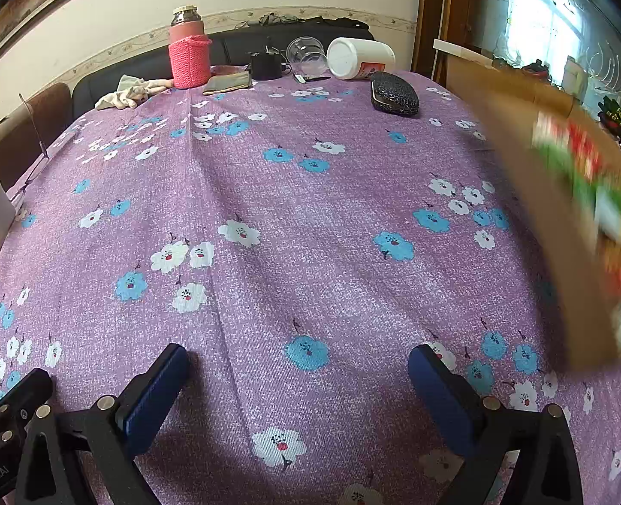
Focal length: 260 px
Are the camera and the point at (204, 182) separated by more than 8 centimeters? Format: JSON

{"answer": true}

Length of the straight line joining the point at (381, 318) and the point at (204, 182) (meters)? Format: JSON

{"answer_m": 0.16}

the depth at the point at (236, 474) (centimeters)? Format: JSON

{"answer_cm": 7}

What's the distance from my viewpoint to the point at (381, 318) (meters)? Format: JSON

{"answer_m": 0.12}

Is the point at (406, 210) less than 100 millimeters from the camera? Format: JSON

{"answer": false}

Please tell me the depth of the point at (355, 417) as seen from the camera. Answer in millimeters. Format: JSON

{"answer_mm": 93}

